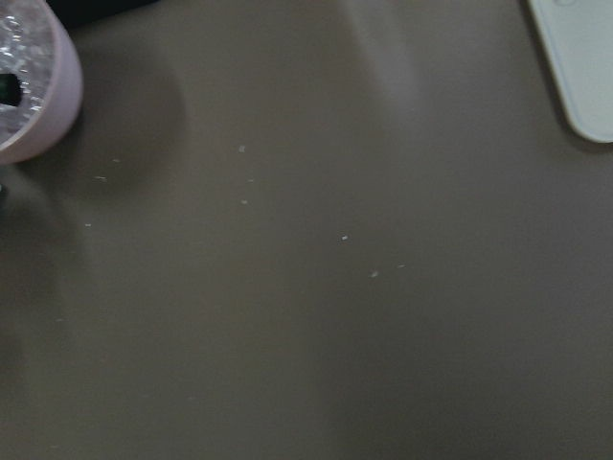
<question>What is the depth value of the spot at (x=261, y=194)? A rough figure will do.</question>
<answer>0.48 meters</answer>
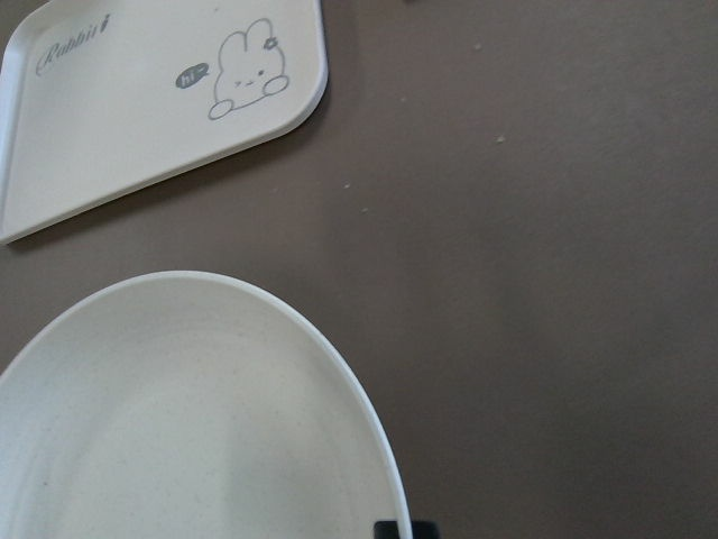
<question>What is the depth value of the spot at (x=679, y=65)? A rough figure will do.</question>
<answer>0.22 meters</answer>
